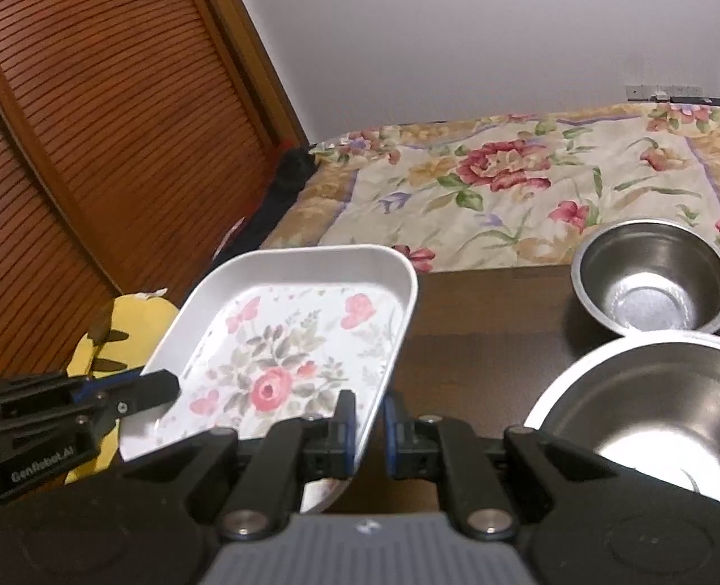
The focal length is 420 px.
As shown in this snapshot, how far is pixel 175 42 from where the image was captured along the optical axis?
3.061 feet

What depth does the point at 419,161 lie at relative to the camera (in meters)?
1.190

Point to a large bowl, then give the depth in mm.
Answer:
(677, 416), 187 mm

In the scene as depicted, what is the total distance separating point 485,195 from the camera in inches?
37.19

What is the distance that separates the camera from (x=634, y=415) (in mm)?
202

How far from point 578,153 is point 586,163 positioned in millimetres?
52

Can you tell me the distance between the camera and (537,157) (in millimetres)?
1002

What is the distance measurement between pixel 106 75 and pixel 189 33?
1.103ft

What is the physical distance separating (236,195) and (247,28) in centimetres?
130.4

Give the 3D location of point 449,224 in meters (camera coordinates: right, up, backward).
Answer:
(0.200, 0.151, -0.909)

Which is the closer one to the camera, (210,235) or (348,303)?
(348,303)

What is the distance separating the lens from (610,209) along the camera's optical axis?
765 mm

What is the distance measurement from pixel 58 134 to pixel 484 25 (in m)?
1.765

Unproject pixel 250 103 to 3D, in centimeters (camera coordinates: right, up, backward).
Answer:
(-35.1, 60.5, -121.0)

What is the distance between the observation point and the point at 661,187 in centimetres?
73.9

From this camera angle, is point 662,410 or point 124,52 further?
point 124,52

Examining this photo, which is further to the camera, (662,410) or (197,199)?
(197,199)

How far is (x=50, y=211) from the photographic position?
0.698 metres

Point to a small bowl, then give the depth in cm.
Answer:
(656, 282), 27.4 cm
